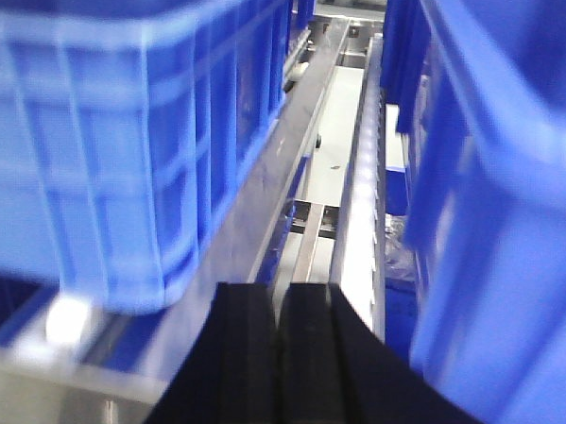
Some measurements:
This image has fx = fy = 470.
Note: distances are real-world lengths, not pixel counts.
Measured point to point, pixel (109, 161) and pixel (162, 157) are 27 mm apart.
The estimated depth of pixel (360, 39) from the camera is 994 mm.
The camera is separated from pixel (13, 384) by 223 mm.
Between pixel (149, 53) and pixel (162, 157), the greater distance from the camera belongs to pixel (162, 157).
